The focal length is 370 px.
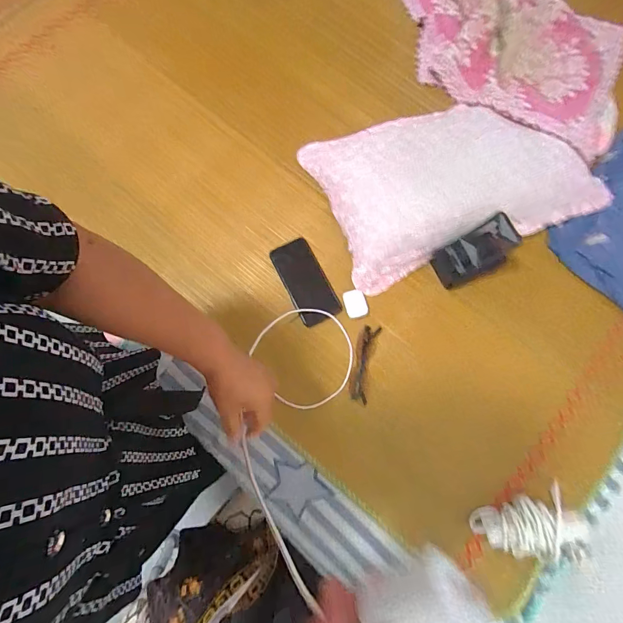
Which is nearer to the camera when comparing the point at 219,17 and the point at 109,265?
the point at 109,265

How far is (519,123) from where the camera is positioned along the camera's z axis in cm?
70.0

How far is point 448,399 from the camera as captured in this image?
0.680 m

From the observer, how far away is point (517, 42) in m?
0.773

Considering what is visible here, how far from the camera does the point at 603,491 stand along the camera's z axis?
0.636 m

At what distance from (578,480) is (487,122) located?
65.2cm

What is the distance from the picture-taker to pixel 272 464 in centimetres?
62.9

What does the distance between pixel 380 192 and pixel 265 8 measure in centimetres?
57.5

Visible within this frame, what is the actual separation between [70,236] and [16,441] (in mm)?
171

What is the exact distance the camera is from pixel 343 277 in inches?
27.04

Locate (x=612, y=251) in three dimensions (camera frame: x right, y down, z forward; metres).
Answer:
(0.552, -0.113, 0.673)

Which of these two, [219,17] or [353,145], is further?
[219,17]

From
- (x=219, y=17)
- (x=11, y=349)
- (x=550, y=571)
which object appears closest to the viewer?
(x=11, y=349)

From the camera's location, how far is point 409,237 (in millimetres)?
652

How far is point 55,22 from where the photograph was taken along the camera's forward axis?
0.815 metres

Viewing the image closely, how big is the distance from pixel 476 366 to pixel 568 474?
0.209 m

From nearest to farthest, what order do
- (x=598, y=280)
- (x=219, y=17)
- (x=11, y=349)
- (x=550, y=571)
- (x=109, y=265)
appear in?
(x=11, y=349) < (x=109, y=265) < (x=550, y=571) < (x=598, y=280) < (x=219, y=17)

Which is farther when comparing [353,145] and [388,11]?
[388,11]

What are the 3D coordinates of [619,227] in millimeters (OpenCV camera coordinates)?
(588, -162, 698)

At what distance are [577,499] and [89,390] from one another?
27.95 inches

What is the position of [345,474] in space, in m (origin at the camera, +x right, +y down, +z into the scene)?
(0.064, 0.302, 0.709)

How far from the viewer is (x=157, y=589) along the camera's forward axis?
740mm

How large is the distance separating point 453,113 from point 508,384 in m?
0.547
